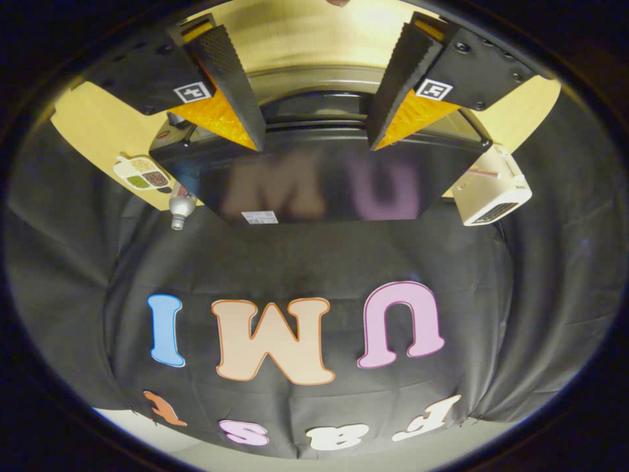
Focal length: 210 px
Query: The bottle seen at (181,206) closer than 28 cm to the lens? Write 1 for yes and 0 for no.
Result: 0
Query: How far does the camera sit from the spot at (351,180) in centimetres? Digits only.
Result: 20.4
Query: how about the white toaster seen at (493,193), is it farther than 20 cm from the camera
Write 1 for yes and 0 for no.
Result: 1
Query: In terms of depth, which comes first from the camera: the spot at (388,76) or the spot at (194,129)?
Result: spot at (388,76)
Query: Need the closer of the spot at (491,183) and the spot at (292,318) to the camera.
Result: spot at (491,183)
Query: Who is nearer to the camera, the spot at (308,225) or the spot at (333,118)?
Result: spot at (333,118)
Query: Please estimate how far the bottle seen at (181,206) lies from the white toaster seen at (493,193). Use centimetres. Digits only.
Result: 61.8
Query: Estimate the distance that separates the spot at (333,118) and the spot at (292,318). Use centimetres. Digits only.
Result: 54.8
